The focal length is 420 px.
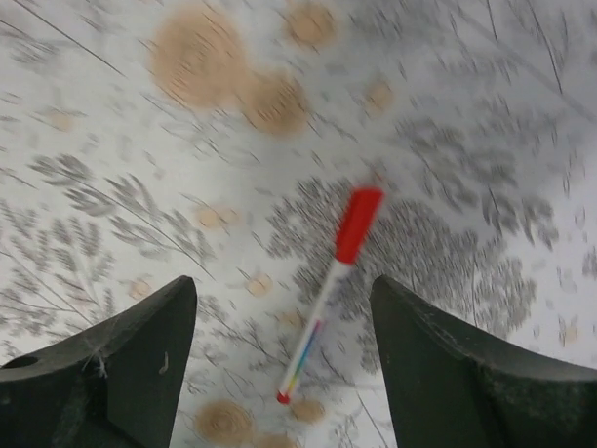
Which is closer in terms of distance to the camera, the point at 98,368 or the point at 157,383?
the point at 98,368

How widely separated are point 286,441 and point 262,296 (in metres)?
0.11

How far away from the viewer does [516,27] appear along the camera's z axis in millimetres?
193

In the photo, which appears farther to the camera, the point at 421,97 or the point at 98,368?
the point at 421,97

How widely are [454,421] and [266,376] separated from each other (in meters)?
0.20

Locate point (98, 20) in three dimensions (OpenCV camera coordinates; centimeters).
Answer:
(-9.4, -9.5, 19.4)

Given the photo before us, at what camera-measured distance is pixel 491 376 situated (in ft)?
0.21

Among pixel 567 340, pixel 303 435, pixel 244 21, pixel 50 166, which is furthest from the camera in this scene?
pixel 303 435

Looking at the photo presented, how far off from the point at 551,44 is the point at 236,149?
0.15 m

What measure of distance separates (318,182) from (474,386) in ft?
0.52

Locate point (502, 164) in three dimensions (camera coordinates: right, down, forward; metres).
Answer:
(0.102, -0.030, 0.213)

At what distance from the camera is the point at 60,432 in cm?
5.9

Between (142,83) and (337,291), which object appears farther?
(337,291)

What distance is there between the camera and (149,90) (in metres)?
0.20

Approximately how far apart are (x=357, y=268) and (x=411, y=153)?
6.8 cm

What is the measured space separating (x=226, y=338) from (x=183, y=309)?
0.13 meters

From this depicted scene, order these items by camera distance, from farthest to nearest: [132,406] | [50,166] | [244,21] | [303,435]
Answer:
[303,435]
[50,166]
[244,21]
[132,406]

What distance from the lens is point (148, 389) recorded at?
3.80 inches

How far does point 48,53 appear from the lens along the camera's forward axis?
7.83 inches

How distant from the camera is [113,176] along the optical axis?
21.9 centimetres

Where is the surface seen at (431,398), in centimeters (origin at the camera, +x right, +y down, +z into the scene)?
(2.7, 3.6, 8.7)

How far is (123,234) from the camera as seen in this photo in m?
0.23

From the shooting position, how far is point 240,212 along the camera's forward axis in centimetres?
22.4
